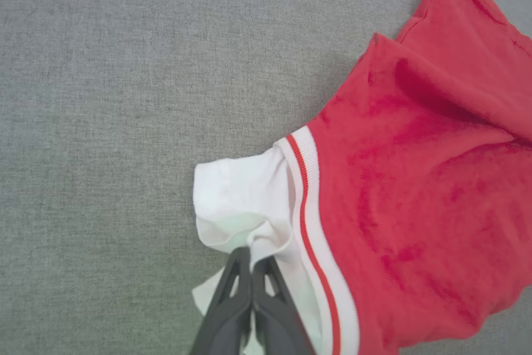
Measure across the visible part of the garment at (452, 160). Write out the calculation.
Actual span ≈ 18.8 cm
Endpoints: (399, 33), (513, 303)
Apparent span = √((513 − 399)² + (303 − 33)²) = 293 px
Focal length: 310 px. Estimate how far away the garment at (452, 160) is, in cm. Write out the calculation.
Depth = focal length × actual span / apparent span = 310 × 18.8 / 293 = 19.9 cm
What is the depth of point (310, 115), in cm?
18.2
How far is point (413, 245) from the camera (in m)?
0.167
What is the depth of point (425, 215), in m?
0.174
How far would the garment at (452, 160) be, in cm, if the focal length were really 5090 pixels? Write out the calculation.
Depth = focal length × actual span / apparent span = 5090 × 18.8 / 293 = 326.6 cm
